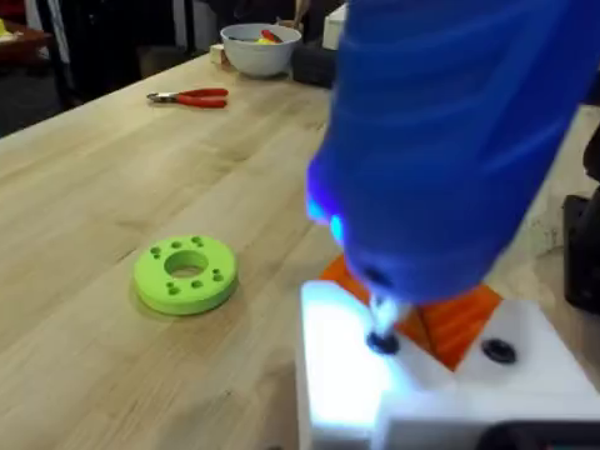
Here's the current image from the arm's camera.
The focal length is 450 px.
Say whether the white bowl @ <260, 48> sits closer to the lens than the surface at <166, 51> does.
Yes
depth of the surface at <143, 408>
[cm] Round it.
30 cm
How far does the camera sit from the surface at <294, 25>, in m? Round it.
0.92 m
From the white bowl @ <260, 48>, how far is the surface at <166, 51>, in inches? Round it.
66 in
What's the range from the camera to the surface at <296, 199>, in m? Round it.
0.53 m
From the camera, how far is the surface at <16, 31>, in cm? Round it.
142 cm
